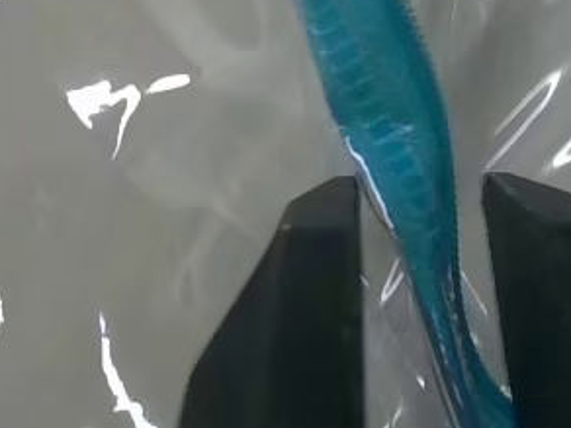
1. Give the depth of pixel (450, 212) relative to the camera. [cm]
9.1
2. Give the depth of pixel (356, 151) relative to the camera. [cm]
9.5
3. Give the depth of pixel (554, 286) relative to the camera. [cm]
7.0
